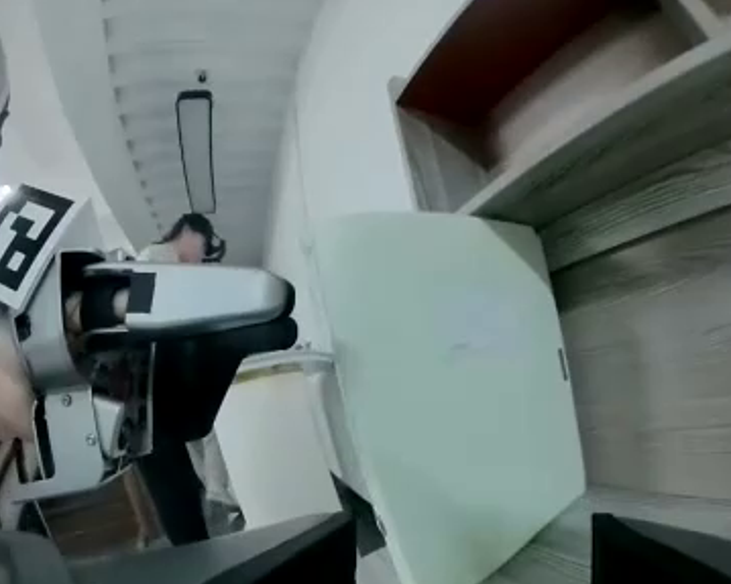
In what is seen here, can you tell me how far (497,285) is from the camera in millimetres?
268

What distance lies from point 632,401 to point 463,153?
388mm

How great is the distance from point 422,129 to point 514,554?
506 mm

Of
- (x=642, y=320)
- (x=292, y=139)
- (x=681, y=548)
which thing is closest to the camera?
(x=681, y=548)

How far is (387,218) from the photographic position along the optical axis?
0.807 feet

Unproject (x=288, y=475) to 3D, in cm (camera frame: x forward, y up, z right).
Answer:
(76.5, -47.6, -23.6)

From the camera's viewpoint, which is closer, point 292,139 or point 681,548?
point 681,548

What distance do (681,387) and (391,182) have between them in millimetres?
683

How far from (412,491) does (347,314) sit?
135 mm

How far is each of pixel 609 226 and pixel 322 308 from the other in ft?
0.909

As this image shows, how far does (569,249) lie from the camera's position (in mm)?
294

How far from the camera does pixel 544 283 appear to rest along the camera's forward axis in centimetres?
29.7

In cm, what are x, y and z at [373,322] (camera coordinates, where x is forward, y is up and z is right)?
(21.9, -2.1, 0.5)

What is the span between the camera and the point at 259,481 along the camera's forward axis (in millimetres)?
756

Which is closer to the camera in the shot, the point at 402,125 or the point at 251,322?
the point at 251,322

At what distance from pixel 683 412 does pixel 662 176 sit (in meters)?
0.228

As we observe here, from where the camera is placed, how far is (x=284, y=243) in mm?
2299

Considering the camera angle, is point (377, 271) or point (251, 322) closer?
point (251, 322)

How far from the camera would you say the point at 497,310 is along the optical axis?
0.260 metres

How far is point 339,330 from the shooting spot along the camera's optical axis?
21.2 centimetres

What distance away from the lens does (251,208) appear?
3319mm

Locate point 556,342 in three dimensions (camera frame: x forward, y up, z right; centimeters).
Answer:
(28.2, -4.8, 20.1)

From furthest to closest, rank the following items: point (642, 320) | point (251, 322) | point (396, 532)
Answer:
point (642, 320), point (396, 532), point (251, 322)
